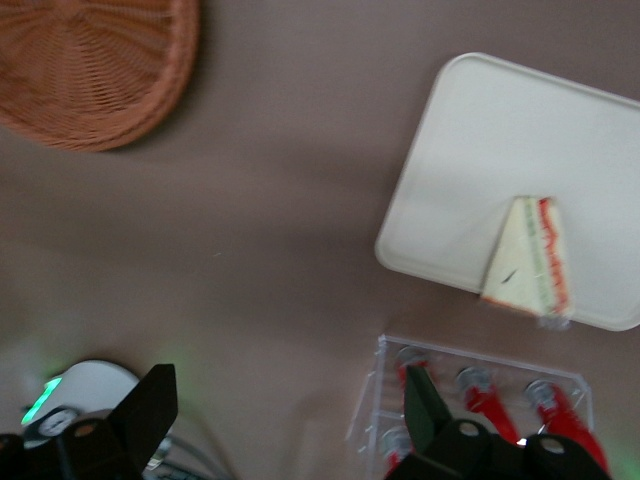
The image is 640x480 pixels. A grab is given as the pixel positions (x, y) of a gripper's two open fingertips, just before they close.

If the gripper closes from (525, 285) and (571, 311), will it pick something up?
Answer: Yes

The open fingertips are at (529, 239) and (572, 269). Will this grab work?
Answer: No

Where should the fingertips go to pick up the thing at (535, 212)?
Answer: [[542, 330], [571, 266]]

